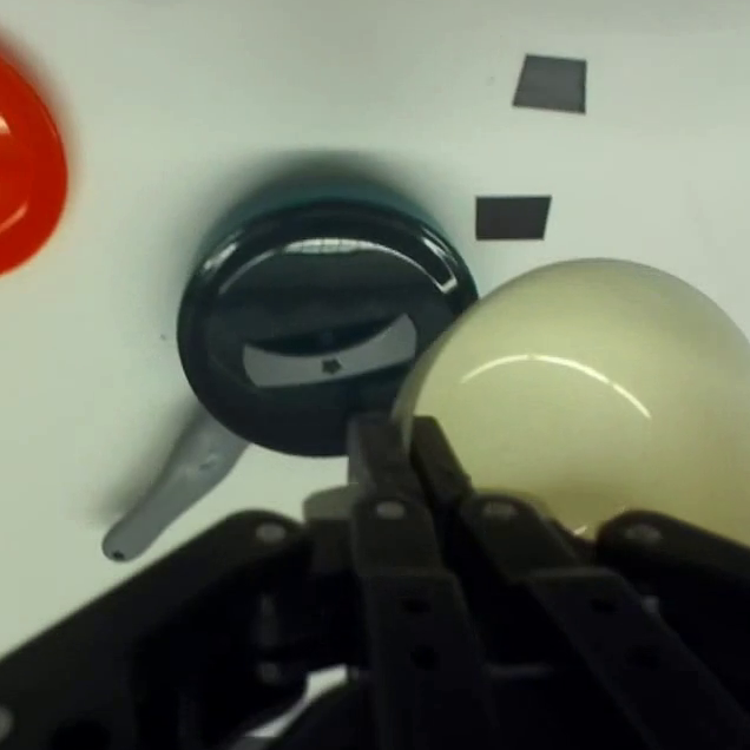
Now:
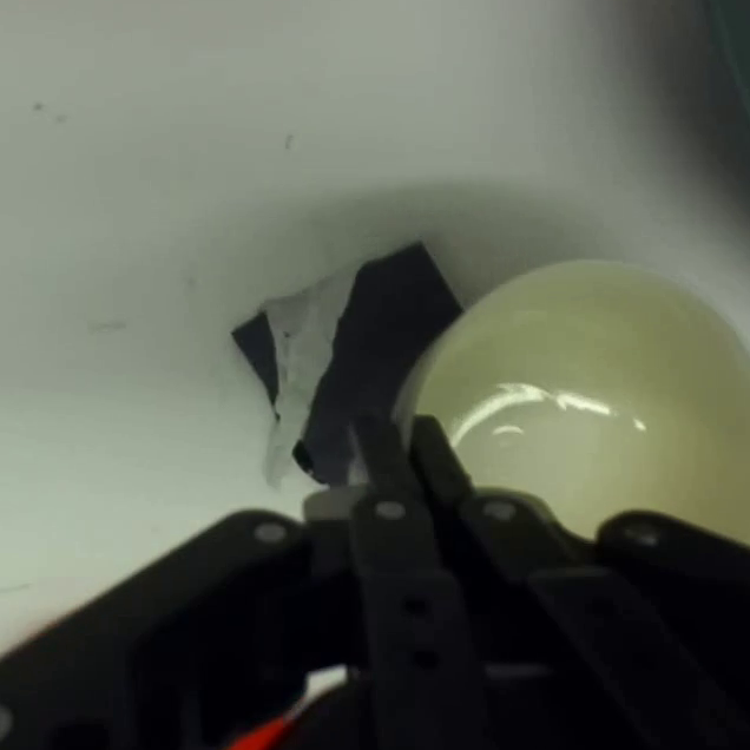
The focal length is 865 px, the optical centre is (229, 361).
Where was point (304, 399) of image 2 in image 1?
out of view
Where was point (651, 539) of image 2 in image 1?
on the gripper
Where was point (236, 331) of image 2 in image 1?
out of view
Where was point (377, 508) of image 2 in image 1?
on the gripper
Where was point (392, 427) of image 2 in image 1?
on the gripper
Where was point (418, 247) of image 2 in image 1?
out of view
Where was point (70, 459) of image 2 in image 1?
out of view
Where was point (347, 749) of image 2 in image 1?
on the gripper
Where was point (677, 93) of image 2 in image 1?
out of view
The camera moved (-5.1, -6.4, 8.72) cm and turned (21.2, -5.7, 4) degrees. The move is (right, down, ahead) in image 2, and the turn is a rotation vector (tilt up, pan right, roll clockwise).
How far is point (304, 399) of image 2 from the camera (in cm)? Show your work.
In image 1: out of view, so can't triangulate
Depth ≈ 21.5 cm
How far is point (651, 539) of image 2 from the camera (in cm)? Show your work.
In image 1: it moves with the camera, so can't triangulate
Depth ≈ 11.8 cm
